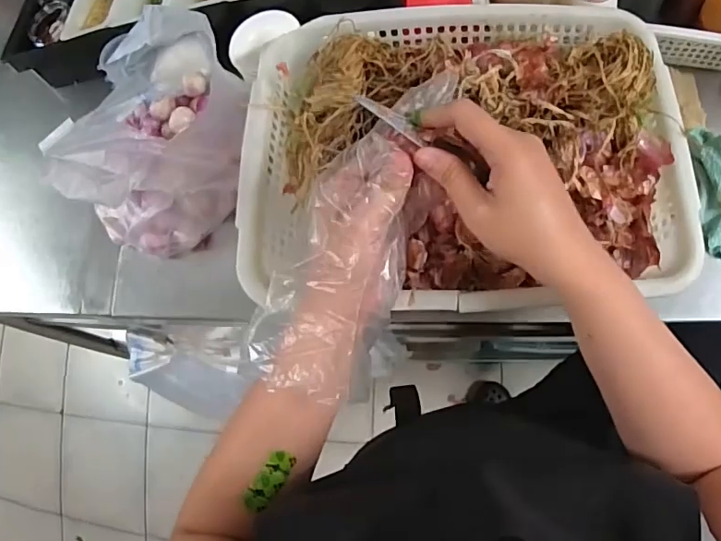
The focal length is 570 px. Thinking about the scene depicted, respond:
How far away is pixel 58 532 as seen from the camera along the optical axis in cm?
130.6

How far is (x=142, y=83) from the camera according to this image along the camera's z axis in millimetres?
500

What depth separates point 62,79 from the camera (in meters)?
0.64

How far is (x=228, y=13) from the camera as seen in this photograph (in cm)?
52.5

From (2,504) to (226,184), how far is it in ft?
4.94

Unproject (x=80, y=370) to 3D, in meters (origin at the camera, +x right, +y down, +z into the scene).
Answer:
(-0.765, 0.261, 1.392)

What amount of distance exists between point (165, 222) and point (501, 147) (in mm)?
335

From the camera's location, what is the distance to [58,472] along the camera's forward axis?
135.6cm

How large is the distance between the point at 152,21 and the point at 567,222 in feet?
1.26

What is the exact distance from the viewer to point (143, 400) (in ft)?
4.47

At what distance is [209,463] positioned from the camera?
36.6 centimetres

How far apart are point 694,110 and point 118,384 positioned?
138.2 cm

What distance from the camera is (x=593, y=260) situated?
0.31 meters

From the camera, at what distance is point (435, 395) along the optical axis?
3.996ft

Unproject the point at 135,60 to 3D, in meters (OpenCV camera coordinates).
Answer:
(-0.217, -0.199, 0.484)

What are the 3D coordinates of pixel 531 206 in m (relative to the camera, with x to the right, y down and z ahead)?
(0.094, -0.036, 0.305)
